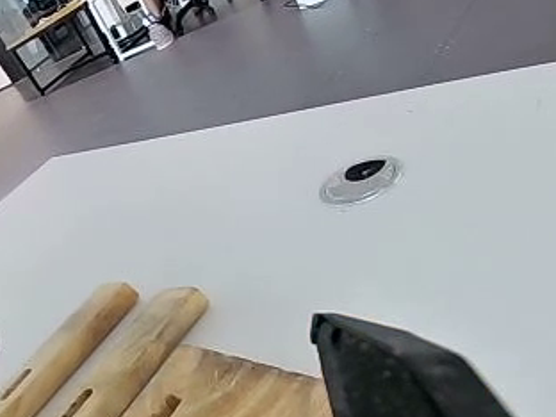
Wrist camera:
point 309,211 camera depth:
0.418 meters
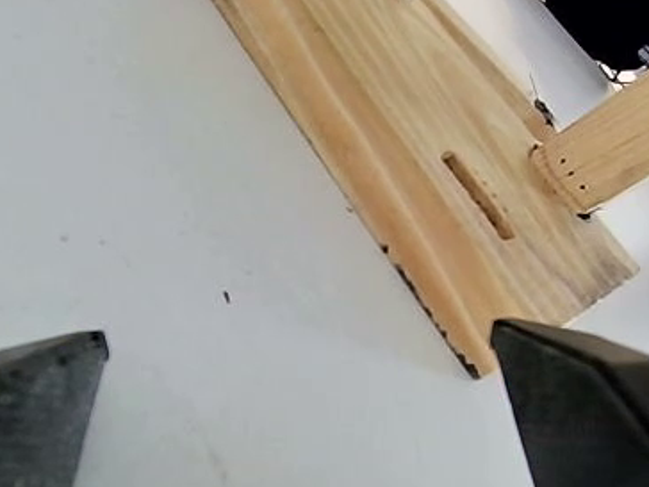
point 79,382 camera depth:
0.077 meters
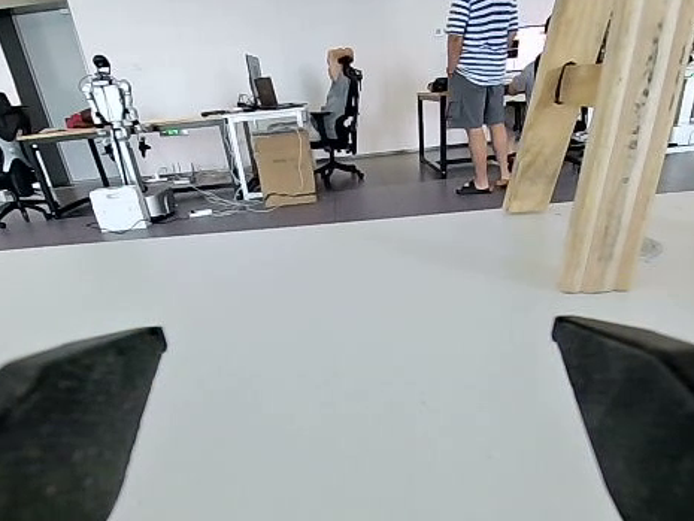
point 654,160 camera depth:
0.305 meters
